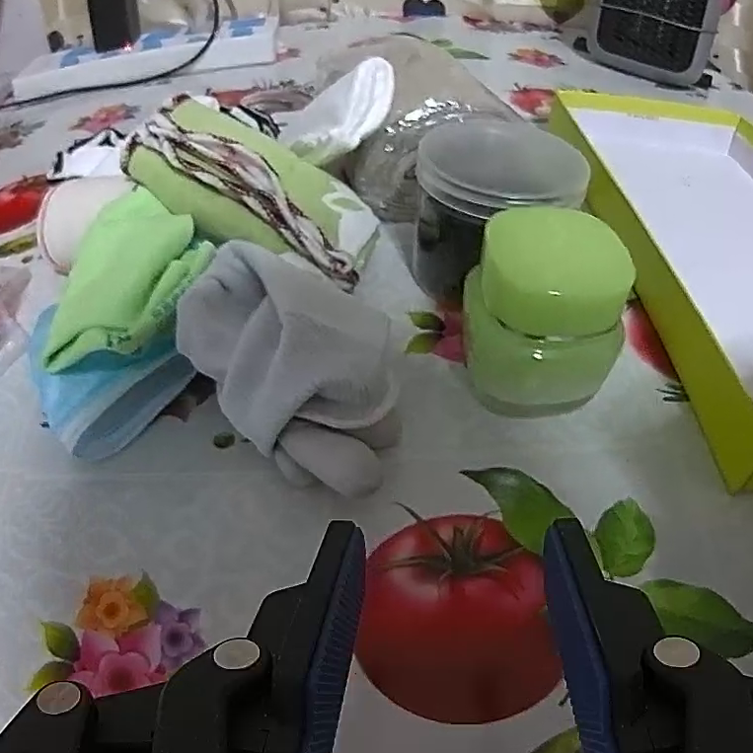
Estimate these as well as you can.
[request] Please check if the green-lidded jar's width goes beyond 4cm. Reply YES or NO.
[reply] YES
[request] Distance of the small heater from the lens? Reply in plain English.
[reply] It's 45.8cm away.
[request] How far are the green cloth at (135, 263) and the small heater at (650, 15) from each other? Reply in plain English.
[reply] Close to 49.3cm.
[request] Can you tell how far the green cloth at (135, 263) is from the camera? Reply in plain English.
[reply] Looks like 18.6cm.
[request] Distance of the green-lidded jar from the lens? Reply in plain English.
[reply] It's 17.8cm away.
